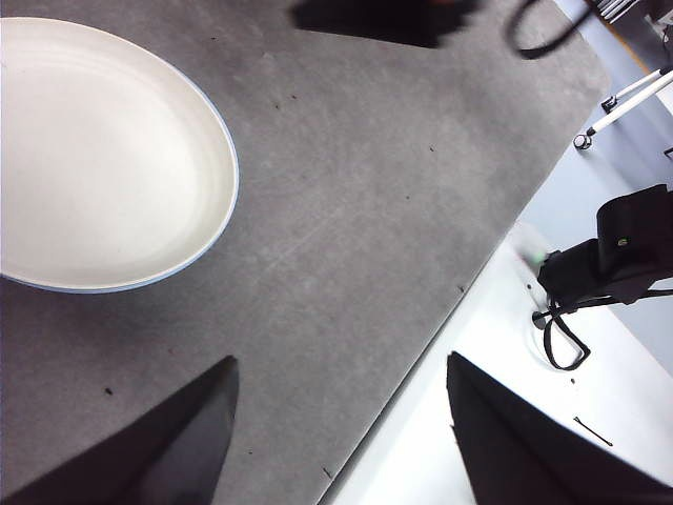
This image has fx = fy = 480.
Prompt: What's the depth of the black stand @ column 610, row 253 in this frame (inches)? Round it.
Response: 17

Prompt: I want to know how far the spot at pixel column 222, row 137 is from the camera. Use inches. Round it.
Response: 14

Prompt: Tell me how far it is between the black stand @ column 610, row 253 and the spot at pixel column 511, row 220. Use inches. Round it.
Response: 5

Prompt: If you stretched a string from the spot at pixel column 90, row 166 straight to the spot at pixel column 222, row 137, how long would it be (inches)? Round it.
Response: 4

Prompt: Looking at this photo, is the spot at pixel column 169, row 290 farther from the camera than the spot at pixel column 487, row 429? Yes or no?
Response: Yes.

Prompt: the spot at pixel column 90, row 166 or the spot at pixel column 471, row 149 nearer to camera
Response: spot at pixel column 90, row 166

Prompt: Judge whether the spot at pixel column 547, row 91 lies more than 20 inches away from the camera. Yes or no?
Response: Yes.

